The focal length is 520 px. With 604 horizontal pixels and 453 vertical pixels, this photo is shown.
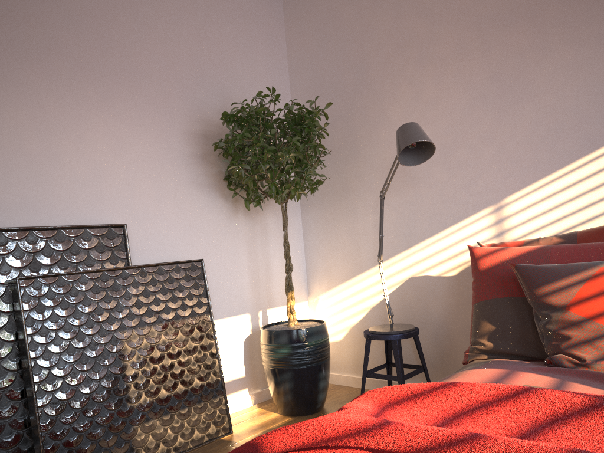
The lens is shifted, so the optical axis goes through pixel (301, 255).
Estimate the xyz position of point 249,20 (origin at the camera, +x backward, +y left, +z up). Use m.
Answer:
(-3.67, 0.37, 1.65)

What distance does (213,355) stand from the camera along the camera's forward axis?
3.01 m

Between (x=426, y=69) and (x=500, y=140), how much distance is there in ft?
2.16

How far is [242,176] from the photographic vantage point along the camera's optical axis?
3.14 metres

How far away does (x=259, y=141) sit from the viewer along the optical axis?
119 inches

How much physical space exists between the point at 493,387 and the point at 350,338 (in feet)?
7.82

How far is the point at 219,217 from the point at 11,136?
50.2 inches

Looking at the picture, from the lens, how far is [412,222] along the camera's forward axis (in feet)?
10.9

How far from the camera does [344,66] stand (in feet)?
11.8

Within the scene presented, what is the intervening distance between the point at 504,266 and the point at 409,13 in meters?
1.80

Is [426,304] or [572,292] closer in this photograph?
[572,292]

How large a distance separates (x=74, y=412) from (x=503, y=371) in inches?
73.7

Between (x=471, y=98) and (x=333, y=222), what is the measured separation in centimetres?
125

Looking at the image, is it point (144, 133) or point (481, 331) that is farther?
point (144, 133)

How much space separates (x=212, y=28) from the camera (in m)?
3.43

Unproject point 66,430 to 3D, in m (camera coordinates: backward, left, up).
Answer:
(-2.37, 1.07, -0.80)

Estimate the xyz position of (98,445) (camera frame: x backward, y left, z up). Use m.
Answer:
(-2.46, 0.96, -0.89)

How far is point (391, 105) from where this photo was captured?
3363mm

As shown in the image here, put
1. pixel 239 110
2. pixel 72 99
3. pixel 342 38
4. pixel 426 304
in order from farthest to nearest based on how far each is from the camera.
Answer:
pixel 342 38
pixel 426 304
pixel 239 110
pixel 72 99

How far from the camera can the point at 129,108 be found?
296 centimetres

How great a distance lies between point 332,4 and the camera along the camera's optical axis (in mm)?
3619

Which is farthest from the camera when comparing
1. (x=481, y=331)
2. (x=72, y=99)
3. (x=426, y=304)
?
(x=426, y=304)

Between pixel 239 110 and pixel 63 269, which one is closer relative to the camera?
pixel 63 269
